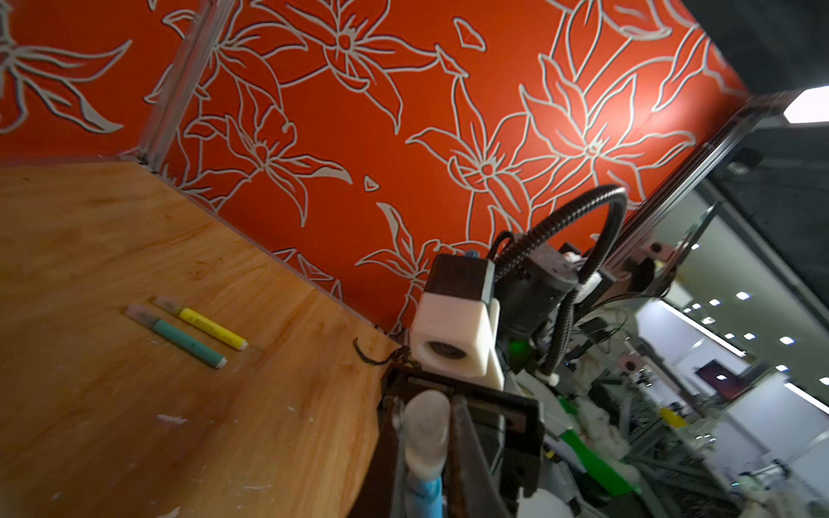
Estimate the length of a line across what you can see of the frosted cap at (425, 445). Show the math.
Actual span ≈ 2.4 cm
Edge pixels: (424, 480), (427, 390)
Span in the image = √((427 - 424)² + (480 - 390)²) = 90 px
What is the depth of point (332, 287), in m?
0.788
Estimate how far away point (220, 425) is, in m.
0.354
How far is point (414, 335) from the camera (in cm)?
12.4
